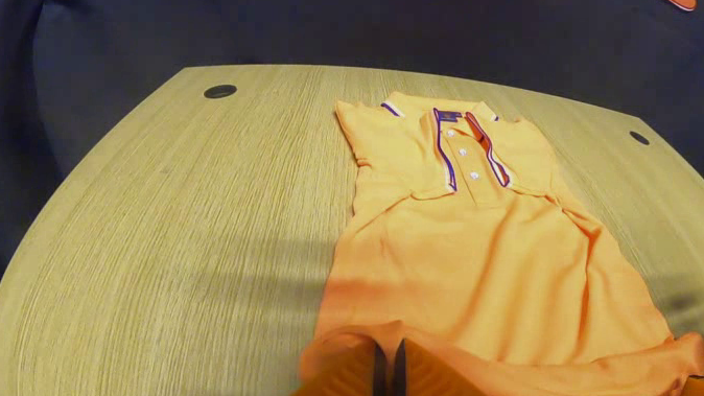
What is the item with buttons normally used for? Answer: It is worn as clothing on the upper body.
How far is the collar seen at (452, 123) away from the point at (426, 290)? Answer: About 28.9 cm.
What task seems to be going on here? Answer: The gripper seems to be handling or folding a shirt on a table.
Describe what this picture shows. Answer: An orange polo shirt with dark and white trim lies on a light wood-grain table, with a gripper at the bottom edge and dark fabric behind the table.
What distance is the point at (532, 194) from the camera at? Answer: Its depth is about 33.1 cm.
